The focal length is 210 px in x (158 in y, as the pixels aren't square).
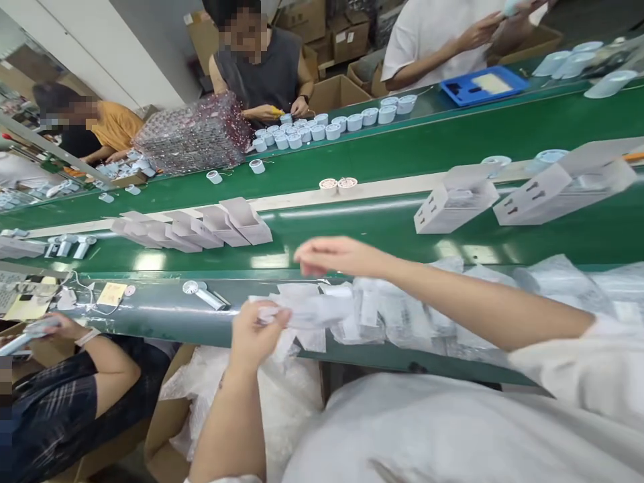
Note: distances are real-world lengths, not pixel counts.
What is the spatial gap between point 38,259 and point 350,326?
5.526 ft

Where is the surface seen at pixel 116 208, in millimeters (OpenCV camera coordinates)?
(-1329, -293, 1062)

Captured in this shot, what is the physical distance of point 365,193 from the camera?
748 millimetres

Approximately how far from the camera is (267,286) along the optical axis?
611 millimetres

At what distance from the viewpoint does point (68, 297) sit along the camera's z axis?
25.17 inches

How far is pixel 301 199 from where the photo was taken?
2.433ft

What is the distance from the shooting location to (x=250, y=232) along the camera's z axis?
0.603 m

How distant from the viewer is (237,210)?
1.744ft

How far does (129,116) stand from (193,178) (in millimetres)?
695

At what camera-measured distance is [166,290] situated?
2.149ft

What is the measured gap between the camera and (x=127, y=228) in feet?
1.894

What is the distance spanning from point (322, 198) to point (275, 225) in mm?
197

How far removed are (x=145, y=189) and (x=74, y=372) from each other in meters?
1.107

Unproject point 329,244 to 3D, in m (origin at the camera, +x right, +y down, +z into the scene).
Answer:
(0.009, 0.005, 0.304)

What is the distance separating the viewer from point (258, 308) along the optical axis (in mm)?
297

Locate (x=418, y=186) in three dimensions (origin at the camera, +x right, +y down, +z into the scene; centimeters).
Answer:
(25.8, -20.5, 72.5)

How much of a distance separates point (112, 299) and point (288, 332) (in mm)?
746

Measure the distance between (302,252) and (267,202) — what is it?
0.502m
